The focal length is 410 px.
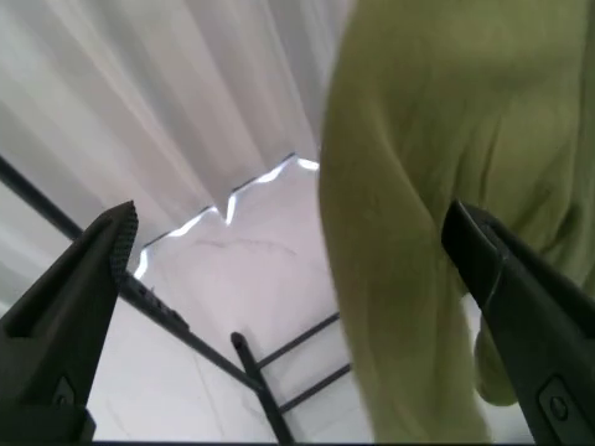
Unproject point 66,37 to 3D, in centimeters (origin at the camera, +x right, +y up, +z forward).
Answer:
(-59.3, 47.7, 97.7)

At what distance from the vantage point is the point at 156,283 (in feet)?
4.69

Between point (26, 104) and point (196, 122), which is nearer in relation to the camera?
point (26, 104)

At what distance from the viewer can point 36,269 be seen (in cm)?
133.5

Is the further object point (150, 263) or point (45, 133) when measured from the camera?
point (150, 263)

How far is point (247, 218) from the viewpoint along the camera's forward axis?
4.960 feet

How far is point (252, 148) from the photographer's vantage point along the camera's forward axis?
4.904ft

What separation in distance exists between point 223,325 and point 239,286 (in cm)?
14.0

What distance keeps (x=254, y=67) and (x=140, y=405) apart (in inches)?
43.66

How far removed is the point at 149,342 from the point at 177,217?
1.570 feet

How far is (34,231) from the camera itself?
1.23m

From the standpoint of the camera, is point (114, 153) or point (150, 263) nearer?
point (114, 153)

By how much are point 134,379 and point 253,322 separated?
1.375 ft

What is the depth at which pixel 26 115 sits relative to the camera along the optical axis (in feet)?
3.41

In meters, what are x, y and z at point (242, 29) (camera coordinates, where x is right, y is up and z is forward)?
(-0.166, 0.575, 1.184)

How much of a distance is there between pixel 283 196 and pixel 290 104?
337 mm

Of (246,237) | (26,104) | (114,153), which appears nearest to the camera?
(26,104)

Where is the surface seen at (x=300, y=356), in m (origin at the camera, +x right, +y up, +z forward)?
(0.005, -0.378, 1.156)

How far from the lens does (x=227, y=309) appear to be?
1299mm

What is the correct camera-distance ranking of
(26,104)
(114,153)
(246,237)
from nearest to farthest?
(26,104) < (114,153) < (246,237)

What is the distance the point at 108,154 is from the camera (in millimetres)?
1226

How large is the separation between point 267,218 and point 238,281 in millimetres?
268

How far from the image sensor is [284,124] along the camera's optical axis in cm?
149.4
